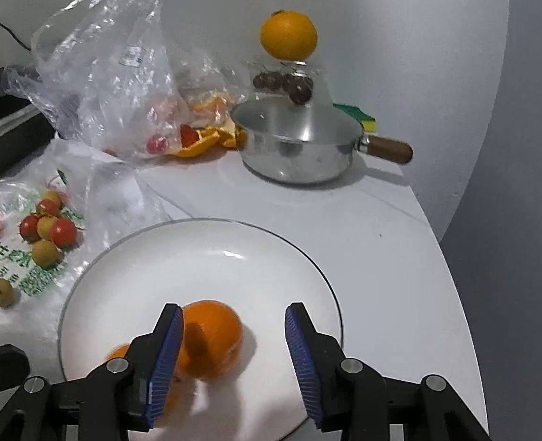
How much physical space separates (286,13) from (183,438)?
536mm

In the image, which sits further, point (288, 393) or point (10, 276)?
point (10, 276)

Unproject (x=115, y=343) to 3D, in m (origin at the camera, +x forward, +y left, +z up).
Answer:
(0.160, 0.101, -0.081)

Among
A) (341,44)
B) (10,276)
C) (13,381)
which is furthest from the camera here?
(341,44)

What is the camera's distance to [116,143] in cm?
32.9

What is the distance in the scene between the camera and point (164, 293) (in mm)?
200

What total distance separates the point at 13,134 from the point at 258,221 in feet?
1.386

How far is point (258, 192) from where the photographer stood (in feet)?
1.076

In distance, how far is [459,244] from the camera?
0.450 meters

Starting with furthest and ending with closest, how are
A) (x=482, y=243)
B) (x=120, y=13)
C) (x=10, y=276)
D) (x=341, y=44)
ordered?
(x=341, y=44)
(x=482, y=243)
(x=120, y=13)
(x=10, y=276)

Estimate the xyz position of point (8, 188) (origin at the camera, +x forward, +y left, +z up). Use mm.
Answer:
(257, 327, 46)

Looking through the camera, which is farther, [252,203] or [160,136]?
[160,136]

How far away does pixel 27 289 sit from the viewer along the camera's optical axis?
186 mm

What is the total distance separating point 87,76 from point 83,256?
0.818 feet

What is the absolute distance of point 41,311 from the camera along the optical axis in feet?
0.564

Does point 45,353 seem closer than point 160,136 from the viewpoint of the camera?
Yes

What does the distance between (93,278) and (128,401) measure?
0.145 meters

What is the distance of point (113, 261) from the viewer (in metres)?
0.193

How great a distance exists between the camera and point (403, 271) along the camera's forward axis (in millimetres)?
249

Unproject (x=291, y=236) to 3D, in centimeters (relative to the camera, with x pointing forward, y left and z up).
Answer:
(27.4, -2.0, -1.5)

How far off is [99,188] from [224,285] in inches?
7.30

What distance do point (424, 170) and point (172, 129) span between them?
1.921 ft

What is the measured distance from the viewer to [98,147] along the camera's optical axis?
0.325 metres
